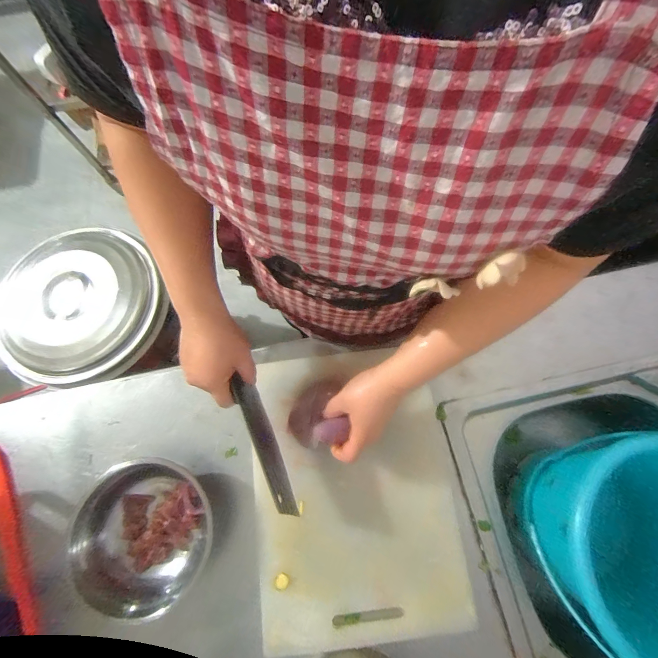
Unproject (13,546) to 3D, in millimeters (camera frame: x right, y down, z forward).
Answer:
(-454, 313, 466)

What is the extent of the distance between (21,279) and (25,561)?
0.57m

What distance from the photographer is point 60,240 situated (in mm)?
759

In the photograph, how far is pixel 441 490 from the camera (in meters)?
0.47

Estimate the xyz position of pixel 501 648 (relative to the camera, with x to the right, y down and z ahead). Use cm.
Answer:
(21.7, 40.2, 40.8)

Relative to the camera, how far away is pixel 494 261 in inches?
7.60

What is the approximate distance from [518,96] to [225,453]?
0.52 metres

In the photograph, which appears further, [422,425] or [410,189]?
[422,425]

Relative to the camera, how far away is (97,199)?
162.8 centimetres

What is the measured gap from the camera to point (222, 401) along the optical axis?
1.265ft

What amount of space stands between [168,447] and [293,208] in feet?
1.51

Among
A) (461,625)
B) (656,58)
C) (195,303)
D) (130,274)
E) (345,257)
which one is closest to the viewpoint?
(656,58)

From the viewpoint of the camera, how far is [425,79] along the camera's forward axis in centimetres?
13.4

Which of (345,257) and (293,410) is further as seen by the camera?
(293,410)

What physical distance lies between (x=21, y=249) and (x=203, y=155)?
2.74m

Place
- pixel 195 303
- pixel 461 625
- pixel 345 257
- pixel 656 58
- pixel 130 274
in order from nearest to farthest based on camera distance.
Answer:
1. pixel 656 58
2. pixel 345 257
3. pixel 195 303
4. pixel 461 625
5. pixel 130 274

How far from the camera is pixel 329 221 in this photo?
0.623 feet

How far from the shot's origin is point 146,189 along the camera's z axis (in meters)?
0.32

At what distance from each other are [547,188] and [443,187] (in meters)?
0.05

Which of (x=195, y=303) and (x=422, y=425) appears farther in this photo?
(x=422, y=425)

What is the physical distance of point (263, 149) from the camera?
16.4 cm

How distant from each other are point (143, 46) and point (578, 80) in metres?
0.18

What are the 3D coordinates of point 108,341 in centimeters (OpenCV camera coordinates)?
(-46.7, 2.7, 68.5)
